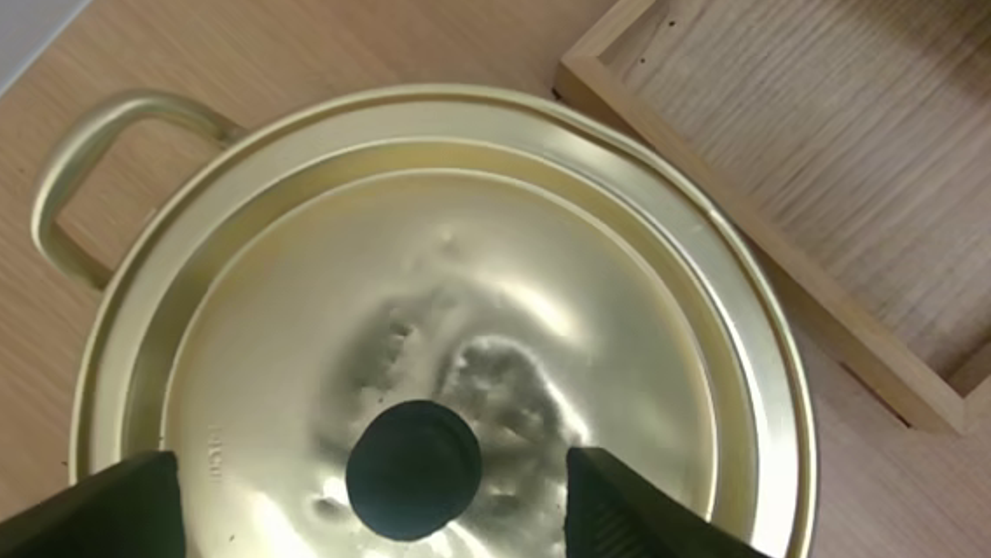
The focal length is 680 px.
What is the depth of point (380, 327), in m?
0.16
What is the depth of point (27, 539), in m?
0.08
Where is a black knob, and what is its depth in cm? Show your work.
Location: (413, 469)
Edge pixels: (367, 426), (457, 516)
Apparent size = √((457 - 367)² + (516 - 426)²) = 127 px
Actual size ≈ 2.5 cm
Depth = focal length × actual size / apparent size = 680 × 2.5 / 127 = 13.4 cm
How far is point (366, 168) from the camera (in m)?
0.17
